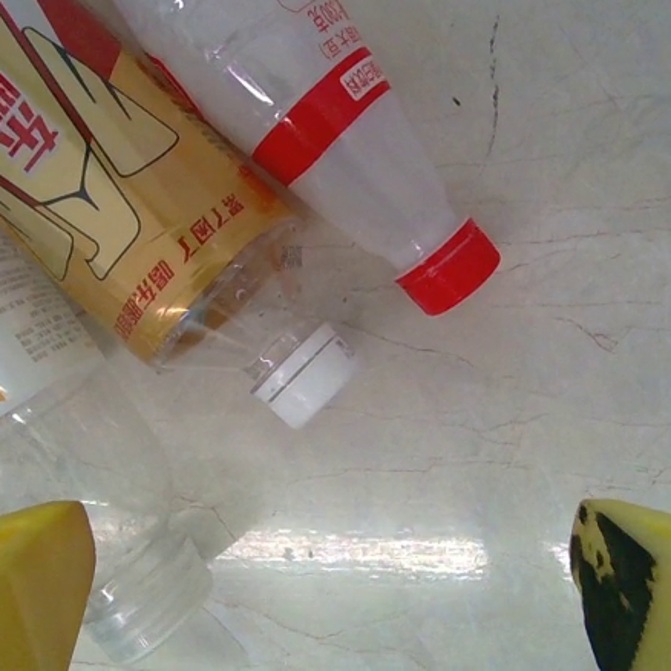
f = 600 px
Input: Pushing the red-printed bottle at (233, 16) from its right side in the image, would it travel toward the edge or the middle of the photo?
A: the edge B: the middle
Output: A
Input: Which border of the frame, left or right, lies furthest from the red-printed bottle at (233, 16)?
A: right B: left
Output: A
